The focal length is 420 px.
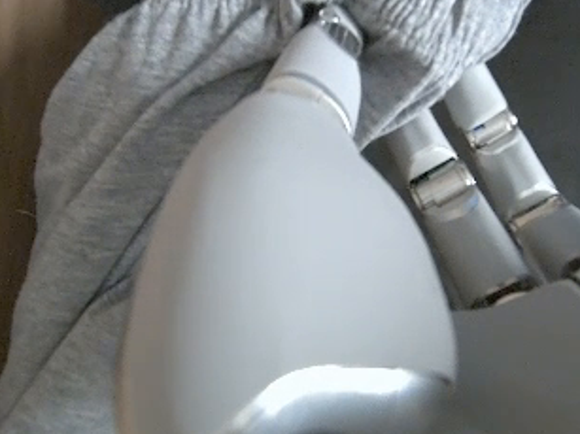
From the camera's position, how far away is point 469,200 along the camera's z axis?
121 millimetres

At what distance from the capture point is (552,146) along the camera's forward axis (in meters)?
0.423

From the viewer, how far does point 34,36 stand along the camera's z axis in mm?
176

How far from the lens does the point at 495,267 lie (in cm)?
10.8

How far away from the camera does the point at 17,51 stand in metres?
0.171

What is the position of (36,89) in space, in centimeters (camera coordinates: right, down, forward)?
(-10.6, -4.9, 18.2)

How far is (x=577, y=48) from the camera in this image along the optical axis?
16.40 inches

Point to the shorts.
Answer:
(142, 140)

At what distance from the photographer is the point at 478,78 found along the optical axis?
0.127 m

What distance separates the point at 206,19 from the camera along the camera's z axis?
0.119m
